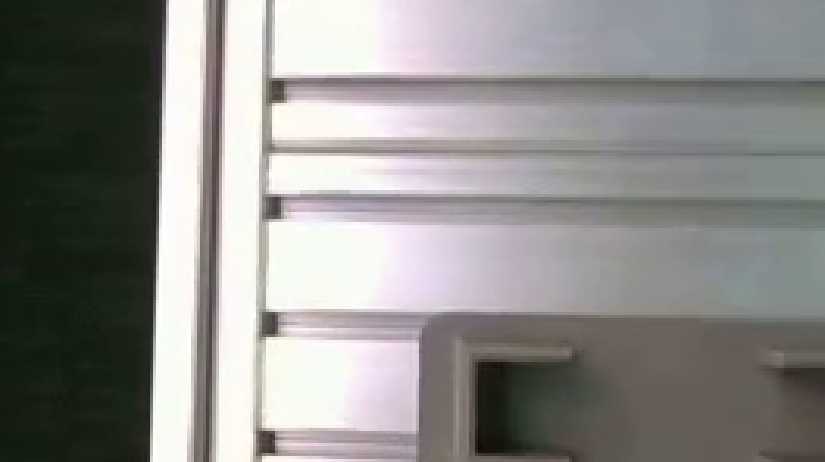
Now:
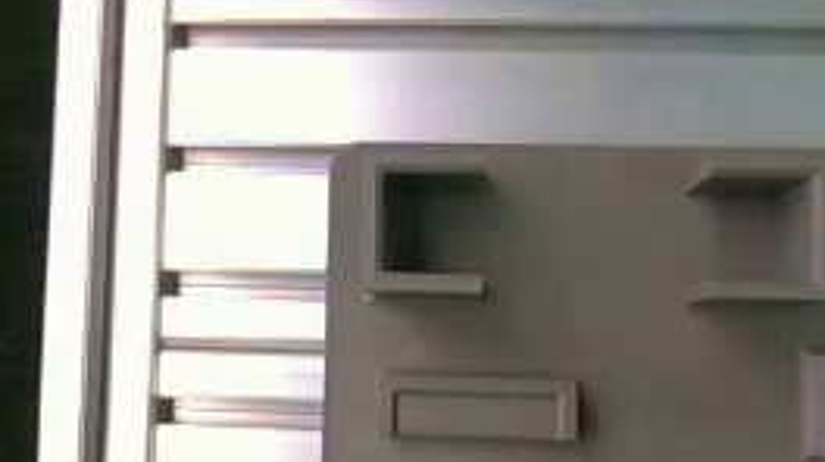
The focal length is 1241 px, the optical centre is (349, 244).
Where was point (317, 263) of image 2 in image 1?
[408, 426]
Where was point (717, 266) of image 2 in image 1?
[786, 437]
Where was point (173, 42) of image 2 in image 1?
[268, 212]
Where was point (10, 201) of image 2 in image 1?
[64, 245]
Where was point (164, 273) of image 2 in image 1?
[262, 432]
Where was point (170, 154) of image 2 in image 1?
[266, 320]
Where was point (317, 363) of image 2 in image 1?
out of view
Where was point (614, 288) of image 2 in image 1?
[688, 454]
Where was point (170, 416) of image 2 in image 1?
out of view
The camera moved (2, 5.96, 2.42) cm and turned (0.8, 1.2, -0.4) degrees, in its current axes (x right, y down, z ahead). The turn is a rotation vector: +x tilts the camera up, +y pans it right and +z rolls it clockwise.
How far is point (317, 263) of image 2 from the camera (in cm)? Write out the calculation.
Match in image 1: (408, 426)
Lens distortion: small
With the camera's turn undone = (408, 426) rotated by (-0.8, -1.2, 0.4) degrees = (381, 444)
Parallax in y = 444 − 263 = 181 px
Pixels from centre = 444 − 244 = 200 px
Depth = (focal length × move down − pixels from centre × move ahead) ÷ parallax = (1241 × 5.96 − 200 × 2.42) ÷ 181 = (7396.36 − 484) ÷ 181 = 6912.36 ÷ 181 = 38.2 cm
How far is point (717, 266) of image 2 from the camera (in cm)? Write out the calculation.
Match in image 1: (786, 437)
Lens distortion: small
With the camera's turn undone = (786, 437) rotated by (-0.8, -1.2, 0.4) degrees = (757, 456)
Parallax in y = 456 − 266 = 190 px
Pixels from centre = 456 − 244 = 212 px
Depth = (focal length × move down − pixels from centre × move ahead) ÷ parallax = (1241 × 5.96 − 212 × 2.42) ÷ 190 = (7396.36 − 513.04) ÷ 190 = 6883.32 ÷ 190 = 36.2 cm
